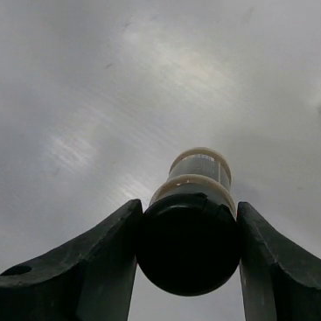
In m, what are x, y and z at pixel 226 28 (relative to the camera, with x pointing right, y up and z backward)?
(0.058, 0.116, -0.298)

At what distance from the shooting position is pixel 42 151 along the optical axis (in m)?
0.33

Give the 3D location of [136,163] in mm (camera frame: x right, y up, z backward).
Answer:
(-22, -2, -320)

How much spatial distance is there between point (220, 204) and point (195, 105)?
0.19 meters

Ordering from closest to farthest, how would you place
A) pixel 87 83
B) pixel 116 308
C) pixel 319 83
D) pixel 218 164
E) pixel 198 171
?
1. pixel 116 308
2. pixel 198 171
3. pixel 218 164
4. pixel 319 83
5. pixel 87 83

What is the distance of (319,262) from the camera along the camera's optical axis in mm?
79

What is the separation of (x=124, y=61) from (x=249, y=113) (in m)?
0.12

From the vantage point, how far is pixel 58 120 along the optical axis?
12.92 inches

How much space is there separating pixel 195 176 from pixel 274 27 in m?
0.20

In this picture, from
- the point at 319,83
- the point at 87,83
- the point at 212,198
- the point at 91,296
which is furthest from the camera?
the point at 87,83

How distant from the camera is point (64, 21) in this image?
32.0cm

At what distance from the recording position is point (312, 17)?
0.28 metres

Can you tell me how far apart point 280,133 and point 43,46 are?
22.8 cm

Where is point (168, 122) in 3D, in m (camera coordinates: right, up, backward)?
(0.008, 0.035, -0.312)

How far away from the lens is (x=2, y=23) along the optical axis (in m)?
0.33

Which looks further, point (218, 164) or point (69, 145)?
point (69, 145)

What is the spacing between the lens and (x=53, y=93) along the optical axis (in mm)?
327

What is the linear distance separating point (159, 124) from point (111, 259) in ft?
0.73

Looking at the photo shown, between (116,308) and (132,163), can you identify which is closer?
(116,308)

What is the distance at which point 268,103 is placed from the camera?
0.30 meters

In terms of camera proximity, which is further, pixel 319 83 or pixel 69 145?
pixel 69 145

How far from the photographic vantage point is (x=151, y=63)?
1.018ft

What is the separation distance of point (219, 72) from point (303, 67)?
7.3 cm
